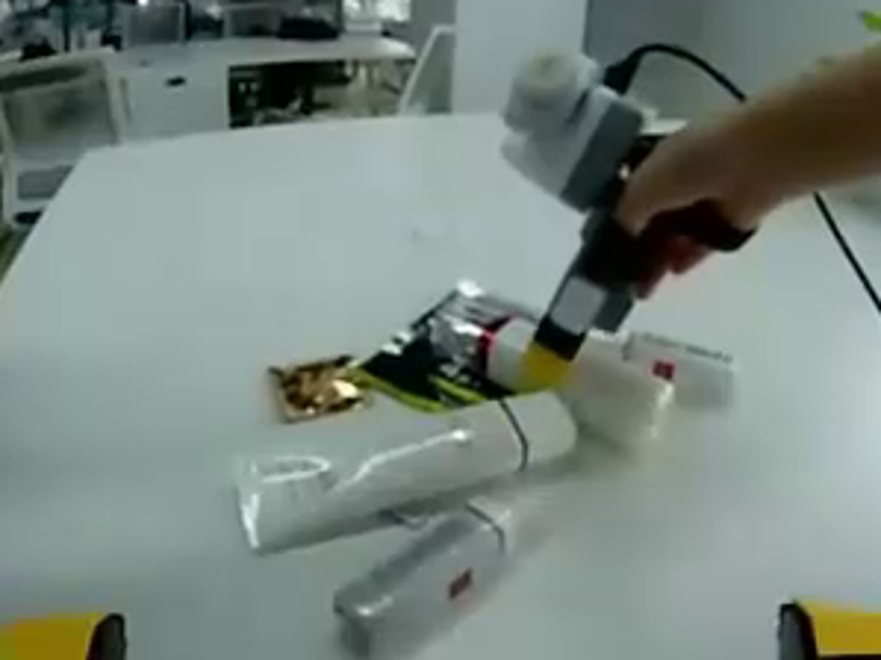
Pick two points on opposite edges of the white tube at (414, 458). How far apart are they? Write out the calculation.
Physical size ≈ 19.2 cm
Opposite edges: (240, 502), (569, 420)
Size in the image = √((569 - 240)² + (502 - 420)²) = 339 px
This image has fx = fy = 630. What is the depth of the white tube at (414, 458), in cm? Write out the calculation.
Distance = focal length × physical size / size in the image = 630 × 19.2 / 339 = 35.7 cm
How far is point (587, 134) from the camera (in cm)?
30.7
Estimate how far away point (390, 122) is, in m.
1.13
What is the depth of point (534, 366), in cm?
38.3
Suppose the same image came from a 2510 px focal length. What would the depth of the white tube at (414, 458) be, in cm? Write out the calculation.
Distance = focal length × physical size / size in the image = 2510 × 19.2 / 339 = 142.2 cm
